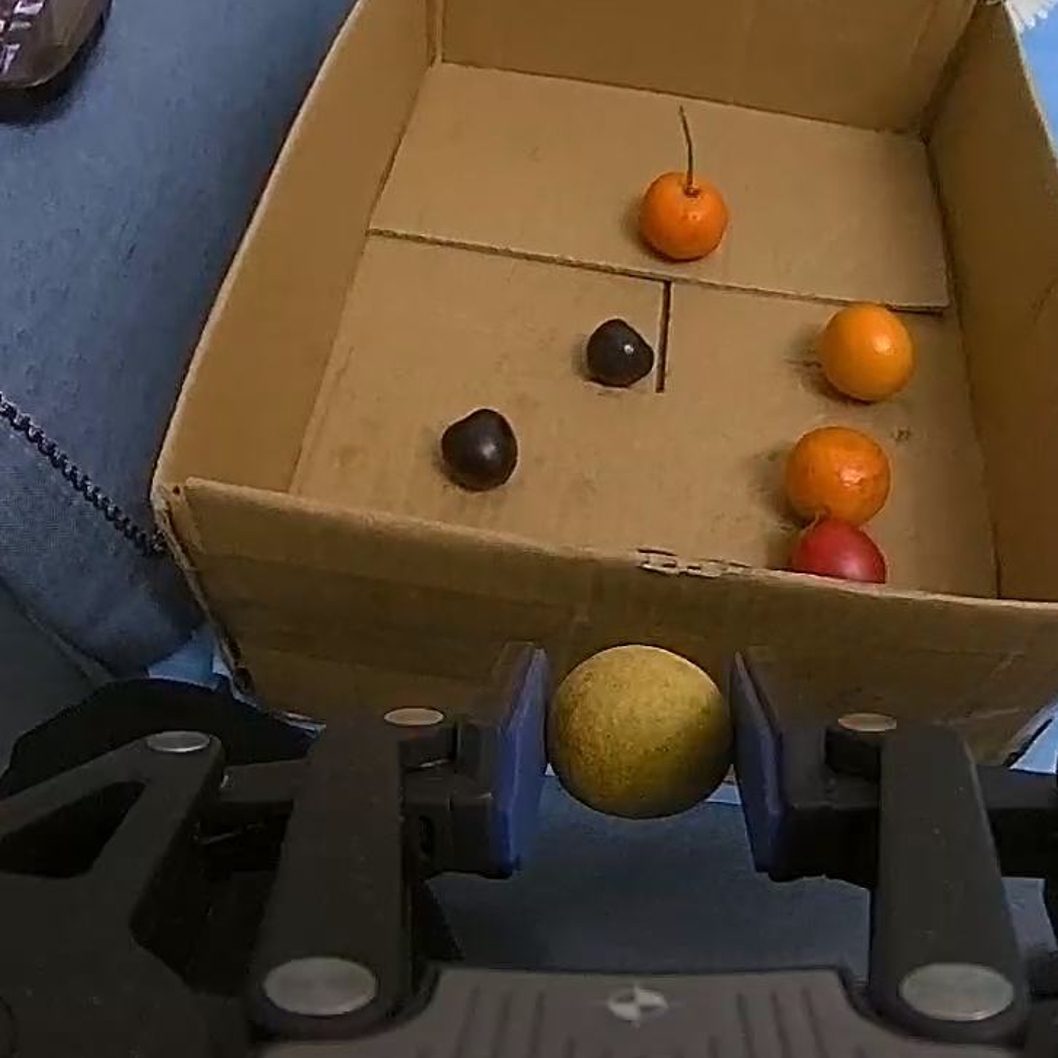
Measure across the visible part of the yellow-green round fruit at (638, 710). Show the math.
Physical size ≈ 2.2 cm
Opposite edges: (638, 645), (638, 817)
Size in the image = 817 - 645 = 172 px
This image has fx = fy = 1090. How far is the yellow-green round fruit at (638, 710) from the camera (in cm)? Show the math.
Distance from the camera = focal length * physical size / size in the image = 1090 * 2.2 / 172 = 13.9 cm
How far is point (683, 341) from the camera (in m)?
0.453
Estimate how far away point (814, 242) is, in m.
0.496
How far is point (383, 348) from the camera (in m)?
0.429
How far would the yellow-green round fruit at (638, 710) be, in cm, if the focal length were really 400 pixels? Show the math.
Distance from the camera = focal length * physical size / size in the image = 400 * 2.2 / 172 = 5.1 cm
